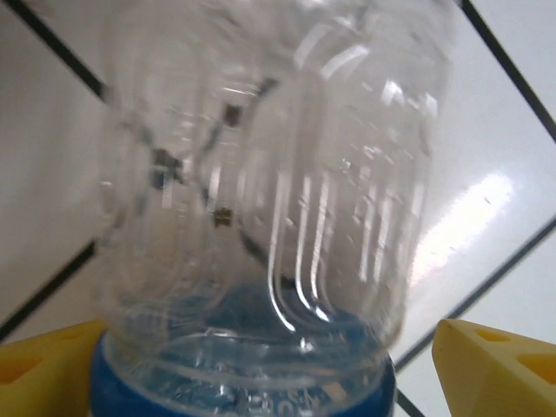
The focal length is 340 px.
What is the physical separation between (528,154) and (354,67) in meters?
0.066

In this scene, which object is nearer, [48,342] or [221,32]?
[48,342]

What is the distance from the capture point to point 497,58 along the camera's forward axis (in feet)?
0.356

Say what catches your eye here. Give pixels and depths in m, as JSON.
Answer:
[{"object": "blue label", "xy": [252, 360], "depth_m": 0.090}]

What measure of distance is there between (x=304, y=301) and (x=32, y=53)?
10.5 cm

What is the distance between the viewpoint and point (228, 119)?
0.102 metres

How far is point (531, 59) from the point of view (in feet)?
0.359

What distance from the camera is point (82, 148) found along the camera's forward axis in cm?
9.9

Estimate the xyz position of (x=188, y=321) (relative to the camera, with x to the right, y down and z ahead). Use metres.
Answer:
(-0.025, 0.032, 0.097)

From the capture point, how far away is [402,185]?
111 millimetres

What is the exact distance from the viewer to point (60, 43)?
0.310ft

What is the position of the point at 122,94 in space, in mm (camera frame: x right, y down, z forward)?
(-44, -33, 98)

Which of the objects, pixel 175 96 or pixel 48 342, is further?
pixel 175 96

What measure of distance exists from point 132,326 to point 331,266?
2.40 inches

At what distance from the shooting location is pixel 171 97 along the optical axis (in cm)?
10.0

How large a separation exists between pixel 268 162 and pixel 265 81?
0.024 meters

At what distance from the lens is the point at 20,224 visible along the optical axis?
100mm

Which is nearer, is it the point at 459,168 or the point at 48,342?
the point at 48,342
